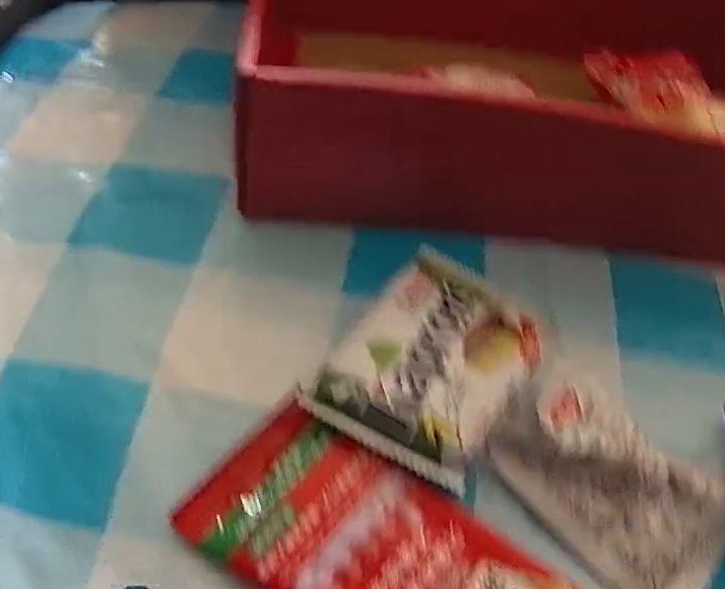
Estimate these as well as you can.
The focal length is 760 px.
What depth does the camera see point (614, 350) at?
28.5 cm
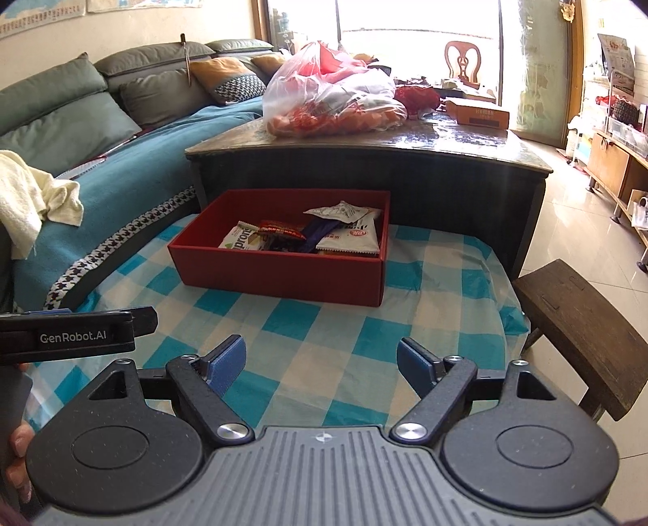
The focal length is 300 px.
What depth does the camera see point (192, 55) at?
127.1 cm
